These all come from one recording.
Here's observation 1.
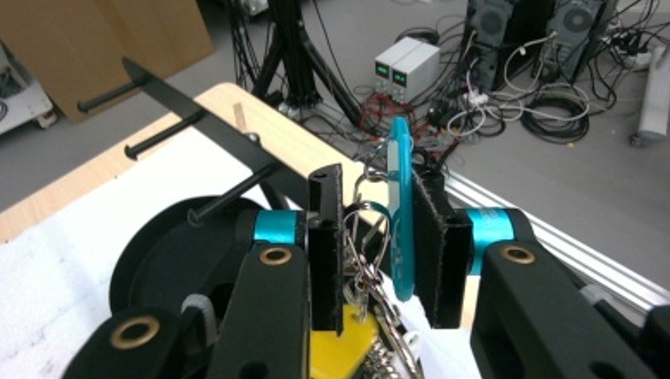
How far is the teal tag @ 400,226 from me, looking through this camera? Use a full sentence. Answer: The camera sees the teal tag @ 400,226 at a depth of 0.10 metres.
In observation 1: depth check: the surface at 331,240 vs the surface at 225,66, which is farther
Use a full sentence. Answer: Of the surface at 331,240 and the surface at 225,66, the camera is farther from the surface at 225,66.
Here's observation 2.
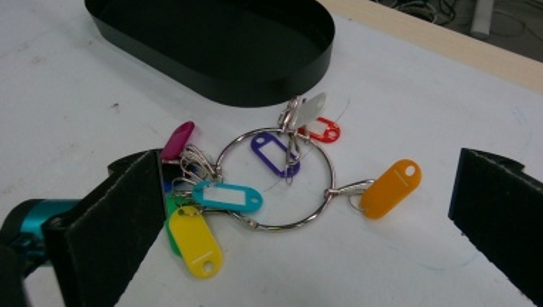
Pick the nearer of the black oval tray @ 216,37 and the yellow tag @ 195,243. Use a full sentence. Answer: Of the black oval tray @ 216,37 and the yellow tag @ 195,243, the camera is closer to the yellow tag.
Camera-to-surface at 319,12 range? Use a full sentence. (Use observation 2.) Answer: The range from the camera to the surface at 319,12 is 0.31 metres.
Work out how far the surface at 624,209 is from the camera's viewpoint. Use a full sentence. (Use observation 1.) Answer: The surface at 624,209 lies at roughly 1.08 metres from the camera.
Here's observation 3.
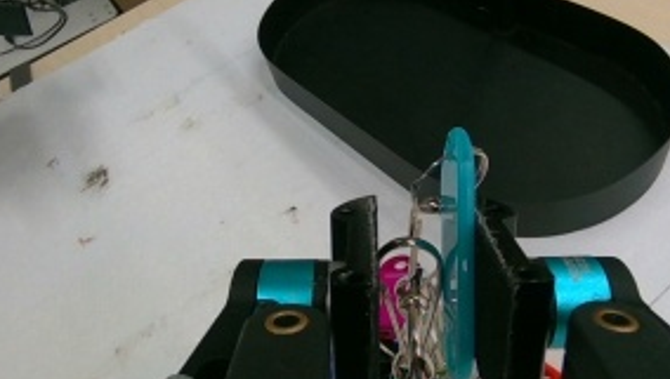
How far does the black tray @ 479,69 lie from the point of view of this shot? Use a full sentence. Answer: From the lens, the black tray @ 479,69 is about 0.34 metres away.
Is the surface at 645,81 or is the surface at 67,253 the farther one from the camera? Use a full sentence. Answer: Of the surface at 645,81 and the surface at 67,253, the more remote from the camera is the surface at 67,253.
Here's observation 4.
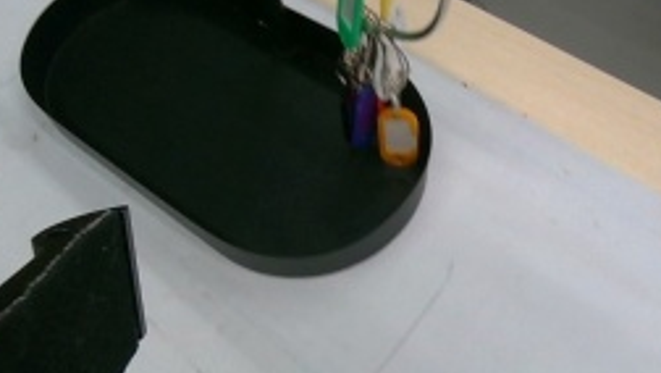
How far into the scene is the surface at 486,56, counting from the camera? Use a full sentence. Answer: The distance from the camera to the surface at 486,56 is 0.41 metres.
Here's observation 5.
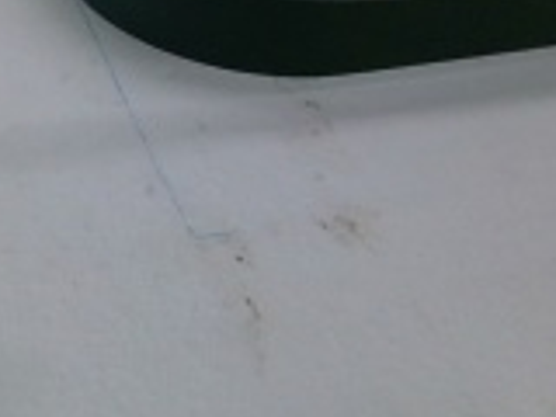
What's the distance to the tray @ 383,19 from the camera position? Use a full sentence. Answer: The depth at the tray @ 383,19 is 0.26 metres.
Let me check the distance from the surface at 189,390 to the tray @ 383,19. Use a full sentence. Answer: Taking depth into account, the surface at 189,390 and the tray @ 383,19 are 0.15 metres apart.
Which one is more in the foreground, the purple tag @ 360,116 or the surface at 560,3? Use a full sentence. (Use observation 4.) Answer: The purple tag @ 360,116 and the surface at 560,3 differ in depth, and the closer of them is the purple tag @ 360,116.
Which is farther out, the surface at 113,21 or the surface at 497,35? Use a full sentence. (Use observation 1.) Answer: Given the surface at 113,21 and the surface at 497,35, the farther one from the lens is the surface at 113,21.
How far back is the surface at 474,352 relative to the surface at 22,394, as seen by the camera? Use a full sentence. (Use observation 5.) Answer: The depth offset of the surface at 474,352 relative to the surface at 22,394 is 0.04 metres.
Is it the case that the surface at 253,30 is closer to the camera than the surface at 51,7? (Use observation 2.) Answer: Yep.
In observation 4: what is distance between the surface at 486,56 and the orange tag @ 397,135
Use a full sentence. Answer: The straight-line distance between the surface at 486,56 and the orange tag @ 397,135 is 0.13 metres.
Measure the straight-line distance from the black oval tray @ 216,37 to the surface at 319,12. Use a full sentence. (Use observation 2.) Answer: The 3D distance between the black oval tray @ 216,37 and the surface at 319,12 comes to 0.11 metres.
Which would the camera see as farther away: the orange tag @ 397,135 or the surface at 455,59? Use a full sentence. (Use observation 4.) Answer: Of the orange tag @ 397,135 and the surface at 455,59, the one farther from the camera is the surface at 455,59.
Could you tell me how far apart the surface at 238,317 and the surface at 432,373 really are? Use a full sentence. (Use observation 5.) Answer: The estimated distance from the surface at 432,373 to the surface at 238,317 is 0.05 metres.
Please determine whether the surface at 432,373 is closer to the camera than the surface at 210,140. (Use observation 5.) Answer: Yep.
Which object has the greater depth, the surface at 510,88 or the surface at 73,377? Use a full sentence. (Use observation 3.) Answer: Seen from the camera, of the surface at 510,88 and the surface at 73,377 the further one is the surface at 510,88.
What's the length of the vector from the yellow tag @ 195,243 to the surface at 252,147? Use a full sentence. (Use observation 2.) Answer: Measured point to point, the yellow tag @ 195,243 and the surface at 252,147 are 0.09 metres apart.
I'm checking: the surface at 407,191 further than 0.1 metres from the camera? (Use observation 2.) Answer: Yep.
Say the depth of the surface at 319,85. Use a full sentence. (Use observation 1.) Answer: Along the camera's viewing axis, the surface at 319,85 is 1.53 metres out.
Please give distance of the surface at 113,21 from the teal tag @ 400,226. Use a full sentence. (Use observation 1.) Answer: The distance from the surface at 113,21 to the teal tag @ 400,226 is 1.82 metres.
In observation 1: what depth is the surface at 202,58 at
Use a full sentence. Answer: Measured from the camera, the surface at 202,58 is 1.85 metres away.
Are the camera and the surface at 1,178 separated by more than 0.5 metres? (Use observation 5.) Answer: Nope.
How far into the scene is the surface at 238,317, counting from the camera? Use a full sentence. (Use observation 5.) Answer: The distance from the camera to the surface at 238,317 is 0.18 metres.
